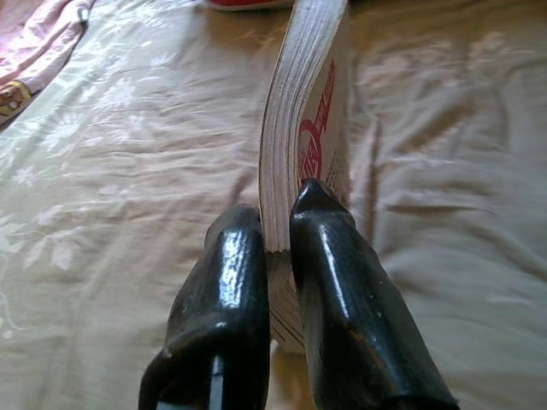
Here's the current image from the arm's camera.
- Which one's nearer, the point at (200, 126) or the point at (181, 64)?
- the point at (200, 126)
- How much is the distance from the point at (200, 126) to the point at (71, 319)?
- 27 centimeters
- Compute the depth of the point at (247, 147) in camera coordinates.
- 41 centimeters
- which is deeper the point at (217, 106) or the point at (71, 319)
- the point at (217, 106)
